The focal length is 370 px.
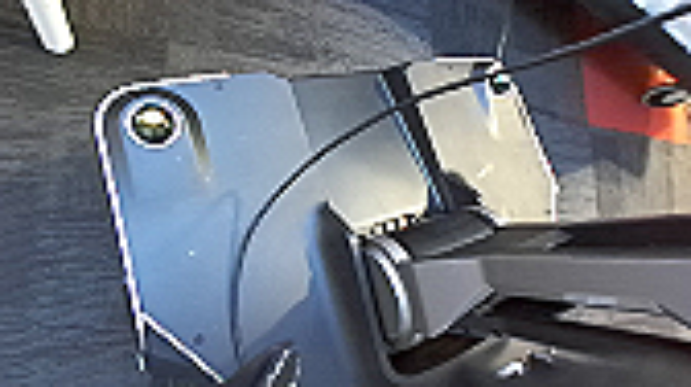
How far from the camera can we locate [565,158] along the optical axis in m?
1.181

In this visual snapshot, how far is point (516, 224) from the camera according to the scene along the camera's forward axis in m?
0.426

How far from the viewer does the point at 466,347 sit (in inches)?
18.60

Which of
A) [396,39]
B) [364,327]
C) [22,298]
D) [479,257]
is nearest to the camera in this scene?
[479,257]

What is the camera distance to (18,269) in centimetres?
56.3

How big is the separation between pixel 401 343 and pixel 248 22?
68.9 centimetres

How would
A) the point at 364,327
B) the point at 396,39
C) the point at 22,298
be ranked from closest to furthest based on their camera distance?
the point at 364,327 < the point at 22,298 < the point at 396,39

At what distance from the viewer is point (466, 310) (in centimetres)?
33.4

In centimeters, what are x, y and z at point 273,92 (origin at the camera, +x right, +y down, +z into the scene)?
(-8.7, -14.4, 47.9)

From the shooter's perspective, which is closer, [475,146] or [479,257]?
[479,257]

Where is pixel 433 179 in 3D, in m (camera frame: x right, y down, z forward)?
(0.143, -0.038, 0.564)

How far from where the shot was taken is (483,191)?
1.888 ft

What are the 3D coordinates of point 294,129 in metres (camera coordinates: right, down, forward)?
(-0.060, -0.096, 0.477)

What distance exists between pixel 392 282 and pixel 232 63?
57.4 cm

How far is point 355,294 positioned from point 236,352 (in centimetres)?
14.2

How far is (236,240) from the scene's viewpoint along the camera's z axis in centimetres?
41.4

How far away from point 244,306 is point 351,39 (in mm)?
677

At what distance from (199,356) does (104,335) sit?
339mm

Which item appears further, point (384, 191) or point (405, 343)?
point (384, 191)

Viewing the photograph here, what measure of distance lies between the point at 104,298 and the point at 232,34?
21.48 inches

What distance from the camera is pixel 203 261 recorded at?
0.395 meters

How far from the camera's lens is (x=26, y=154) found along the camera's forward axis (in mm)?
583
